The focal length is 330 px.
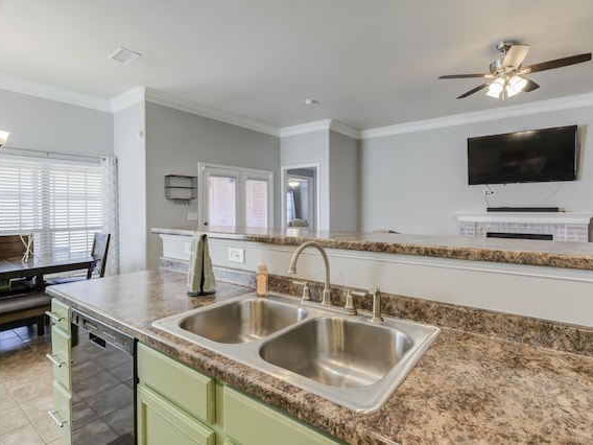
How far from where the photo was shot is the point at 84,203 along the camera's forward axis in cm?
443

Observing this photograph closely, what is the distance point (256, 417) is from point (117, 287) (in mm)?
1309

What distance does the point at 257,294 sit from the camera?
166 centimetres

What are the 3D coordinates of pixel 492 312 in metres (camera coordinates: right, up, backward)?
(0.67, -0.31, -1.10)

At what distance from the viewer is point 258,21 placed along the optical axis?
262cm

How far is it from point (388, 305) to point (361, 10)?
225cm

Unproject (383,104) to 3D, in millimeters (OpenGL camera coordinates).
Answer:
(1240, 1665, -4586)

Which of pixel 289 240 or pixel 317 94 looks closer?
pixel 289 240

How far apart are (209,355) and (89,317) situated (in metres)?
0.83

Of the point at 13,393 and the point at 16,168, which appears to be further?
the point at 16,168

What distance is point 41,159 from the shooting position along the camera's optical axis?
4.01 m

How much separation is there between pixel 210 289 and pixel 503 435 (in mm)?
1356

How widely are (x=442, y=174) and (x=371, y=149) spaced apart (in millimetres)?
1362

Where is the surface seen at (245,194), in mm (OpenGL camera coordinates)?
(-831, 459, -5426)

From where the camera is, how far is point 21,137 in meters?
3.87

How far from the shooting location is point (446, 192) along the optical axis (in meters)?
5.22

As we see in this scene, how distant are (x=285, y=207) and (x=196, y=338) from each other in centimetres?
498

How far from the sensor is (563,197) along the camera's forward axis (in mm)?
4327

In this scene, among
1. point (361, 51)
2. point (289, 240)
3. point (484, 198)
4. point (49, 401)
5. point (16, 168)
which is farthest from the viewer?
point (484, 198)

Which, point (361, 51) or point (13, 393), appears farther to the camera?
point (361, 51)

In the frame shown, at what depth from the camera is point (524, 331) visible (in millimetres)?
1035

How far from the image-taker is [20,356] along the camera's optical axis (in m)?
3.02

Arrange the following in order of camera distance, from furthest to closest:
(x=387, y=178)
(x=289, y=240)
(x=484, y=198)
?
(x=387, y=178)
(x=484, y=198)
(x=289, y=240)
